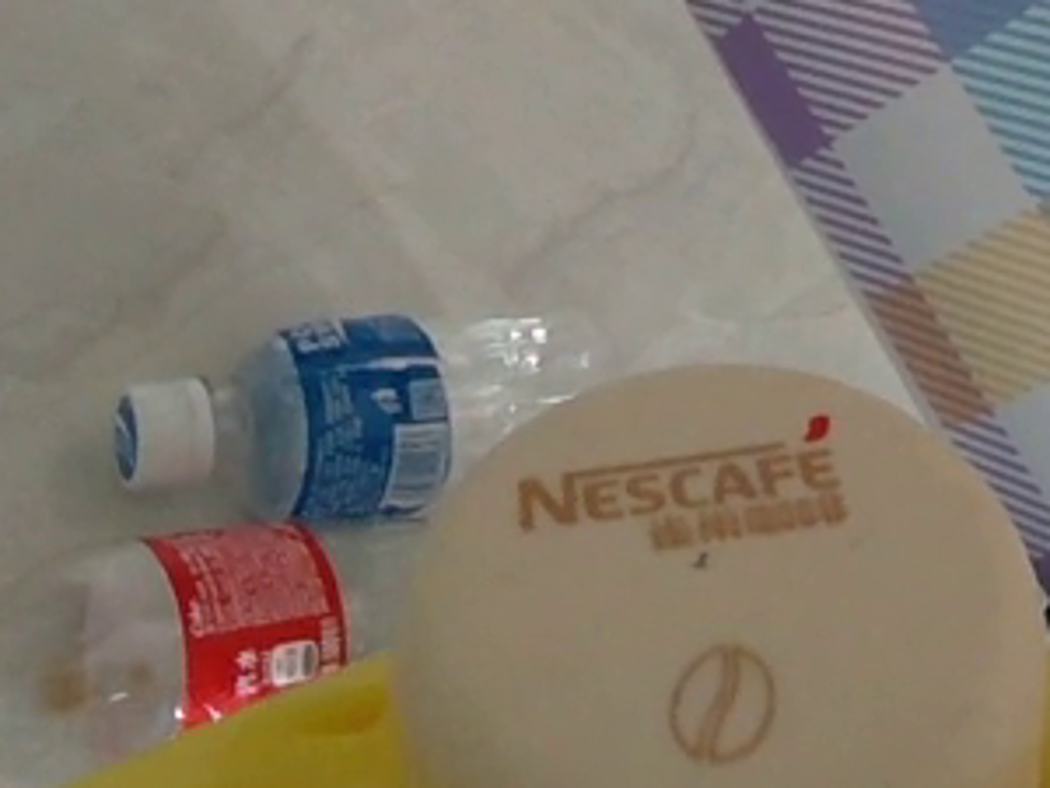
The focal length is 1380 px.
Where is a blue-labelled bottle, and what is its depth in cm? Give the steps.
Position in the image: (348, 415)
Edge pixels: (360, 320), (360, 520)
Size in pixels = 520 - 320 = 200 px
Actual size ≈ 6.0 cm
Depth = focal length * actual size / size in pixels = 1380 * 6.0 / 200 = 41.4 cm
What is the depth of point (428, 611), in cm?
7.0
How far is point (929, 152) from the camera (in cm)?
75.6
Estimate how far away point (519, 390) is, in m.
0.527
